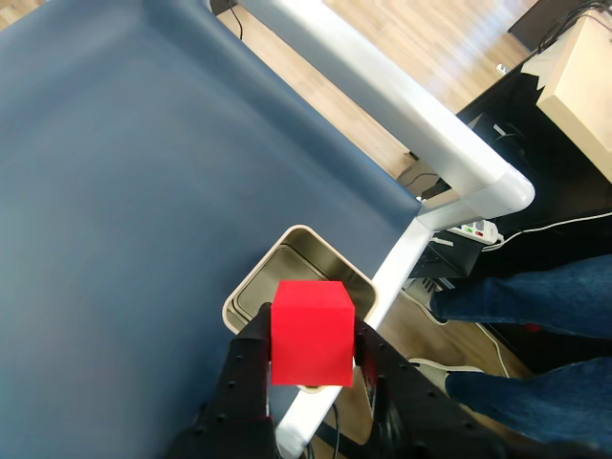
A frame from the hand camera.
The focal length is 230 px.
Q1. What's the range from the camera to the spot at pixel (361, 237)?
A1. ~9.0 inches.

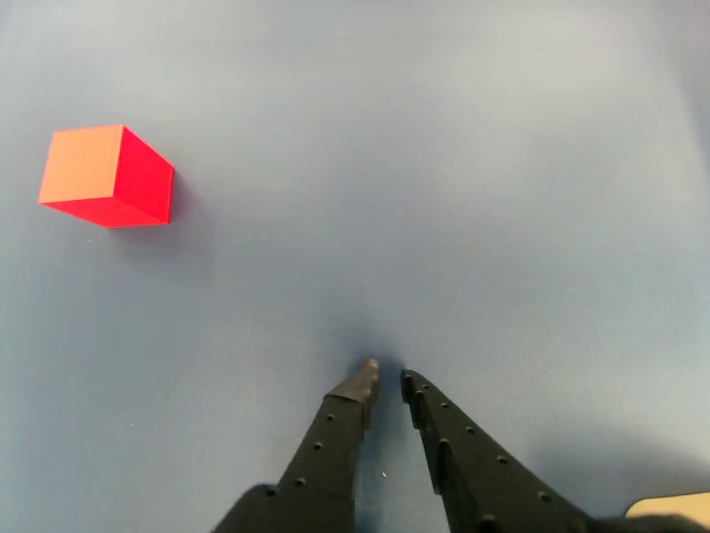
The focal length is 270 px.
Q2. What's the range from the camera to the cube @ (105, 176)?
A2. ~4.5 inches.

